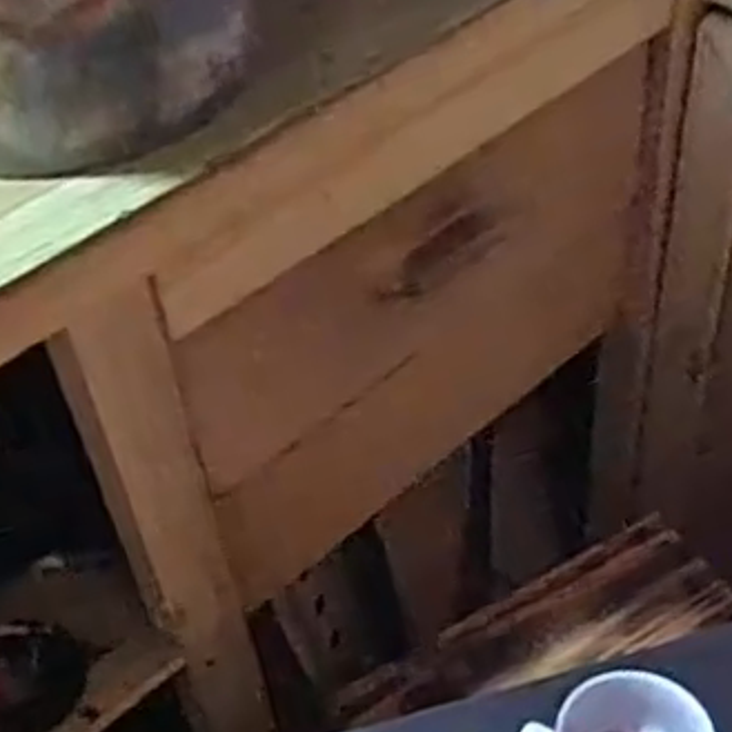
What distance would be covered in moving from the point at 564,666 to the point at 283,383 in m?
0.303

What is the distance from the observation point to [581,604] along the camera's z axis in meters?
0.904

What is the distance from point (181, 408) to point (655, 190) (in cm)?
44.1

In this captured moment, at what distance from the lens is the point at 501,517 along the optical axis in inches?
44.85

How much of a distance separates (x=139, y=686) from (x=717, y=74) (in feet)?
1.903

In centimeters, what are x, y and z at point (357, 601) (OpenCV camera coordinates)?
(-0.7, 19.4, 102.1)

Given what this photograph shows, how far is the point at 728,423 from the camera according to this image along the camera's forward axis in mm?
1044

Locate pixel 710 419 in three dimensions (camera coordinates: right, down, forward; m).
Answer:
(0.293, 0.047, 1.060)

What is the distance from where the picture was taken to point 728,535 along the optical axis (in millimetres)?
1089

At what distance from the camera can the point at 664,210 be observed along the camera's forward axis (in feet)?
3.234

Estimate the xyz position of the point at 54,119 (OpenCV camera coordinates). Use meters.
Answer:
(-0.152, -0.119, 0.635)

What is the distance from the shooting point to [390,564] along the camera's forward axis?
102.2cm

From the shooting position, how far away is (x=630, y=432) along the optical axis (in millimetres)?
1143

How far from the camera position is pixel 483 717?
71.7cm

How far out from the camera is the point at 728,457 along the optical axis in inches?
41.71
